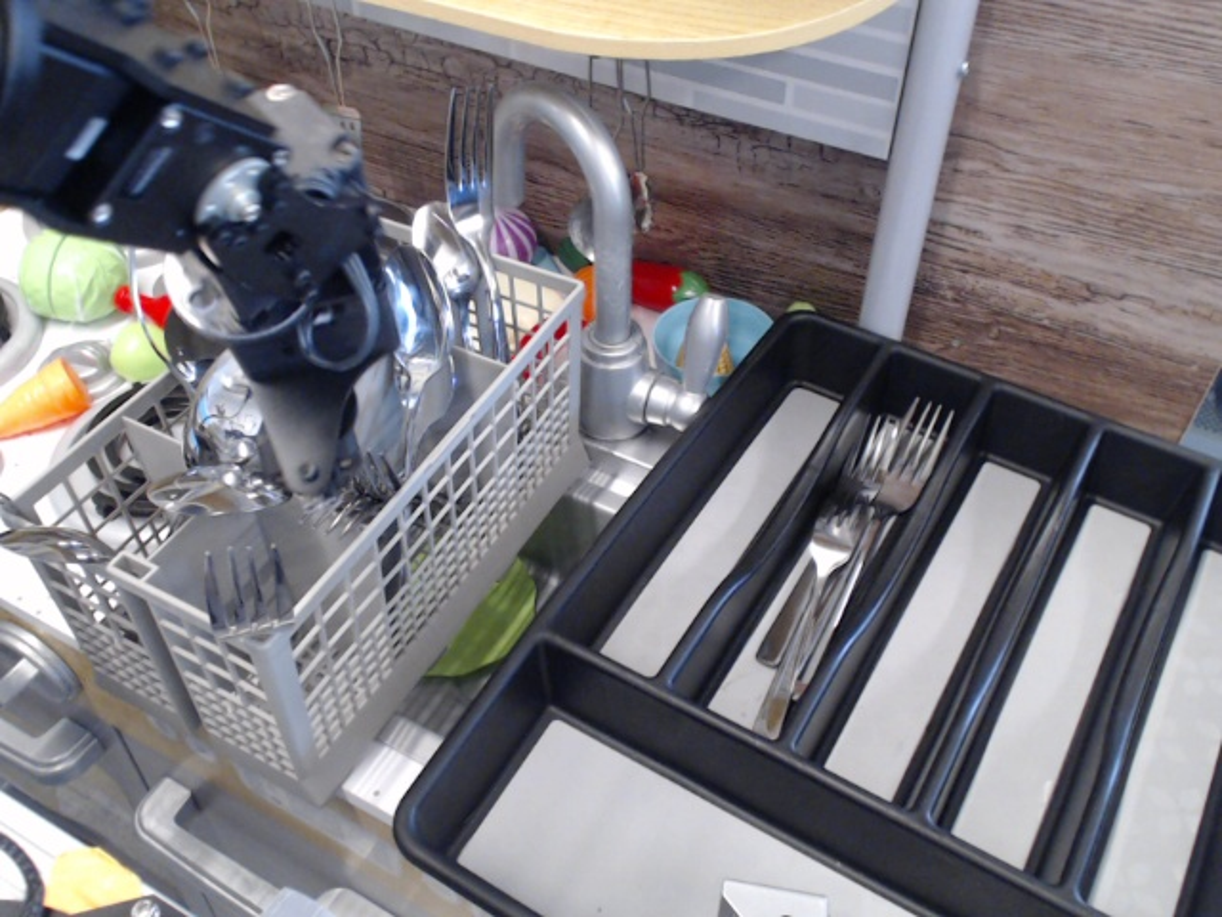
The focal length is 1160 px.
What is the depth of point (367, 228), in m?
0.293
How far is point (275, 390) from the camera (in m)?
0.343
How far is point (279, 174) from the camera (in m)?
0.242
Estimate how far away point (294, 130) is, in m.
0.278
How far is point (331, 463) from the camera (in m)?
0.338
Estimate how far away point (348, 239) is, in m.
0.289
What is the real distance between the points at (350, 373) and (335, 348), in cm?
1.1
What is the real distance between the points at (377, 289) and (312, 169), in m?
0.043
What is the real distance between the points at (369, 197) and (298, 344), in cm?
6.1
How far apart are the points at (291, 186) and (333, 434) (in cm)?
10.6
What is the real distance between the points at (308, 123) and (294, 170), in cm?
1.3
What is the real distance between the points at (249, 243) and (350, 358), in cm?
9.6
